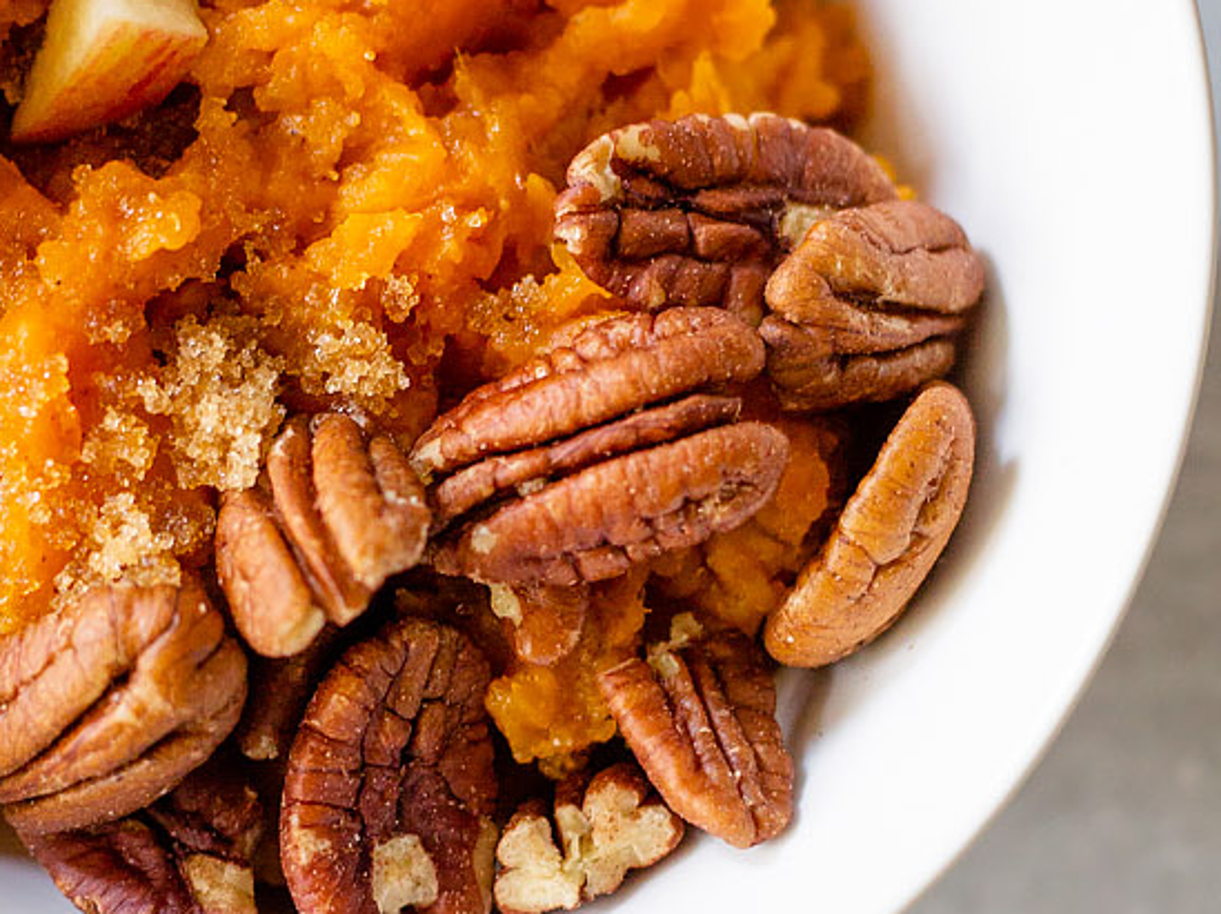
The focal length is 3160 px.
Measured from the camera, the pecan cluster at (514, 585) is 27.3 cm away.
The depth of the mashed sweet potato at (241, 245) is 28.3 cm.
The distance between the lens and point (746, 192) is 27.5 cm.
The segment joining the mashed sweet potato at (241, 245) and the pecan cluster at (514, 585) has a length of 4.0 cm.
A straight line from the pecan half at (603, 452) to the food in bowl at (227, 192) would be 4.3 cm long.
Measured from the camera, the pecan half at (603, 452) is 26.4 cm away.
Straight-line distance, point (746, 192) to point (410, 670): 5.1 cm.
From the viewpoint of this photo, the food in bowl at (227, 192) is 28.0 cm away.
